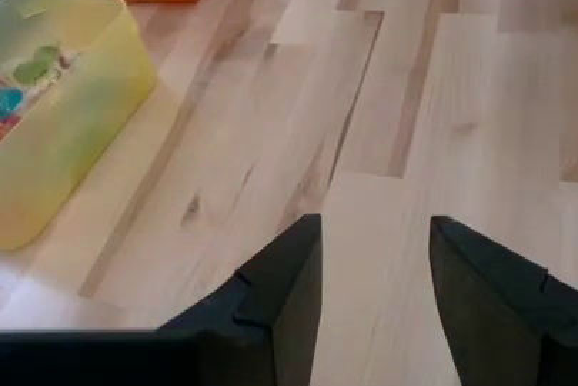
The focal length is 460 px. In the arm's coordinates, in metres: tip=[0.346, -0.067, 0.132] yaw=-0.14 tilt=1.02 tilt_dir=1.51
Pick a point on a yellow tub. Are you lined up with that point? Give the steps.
Yellow tub: at (3, 205)
Where the gripper would land if lowered vertically: (397, 377)
Offset right in the picture ≈ -0.225 m
Offset up in the picture ≈ 0.094 m
Picture right, in the arm's axes = (cos(yaw), sin(yaw)) = (cos(-0.14), sin(-0.14)) = (0.990, -0.140)
Picture up, in the arm's axes = (-sin(yaw), cos(yaw)) = (0.140, 0.990)
Move = offset right · picture right + offset up · picture up = -0.225 · (0.990, -0.140) + 0.094 · (0.140, 0.990) = (-0.210, 0.125) m
New position = tip + move = (0.346, -0.067) + (-0.210, 0.125) = (0.136, 0.058) m
Length of the move = √((-0.210)² + 0.125²) = 0.244 m
Lined up (within 0.02 m)? 0.244 ≥ 0.02, so no
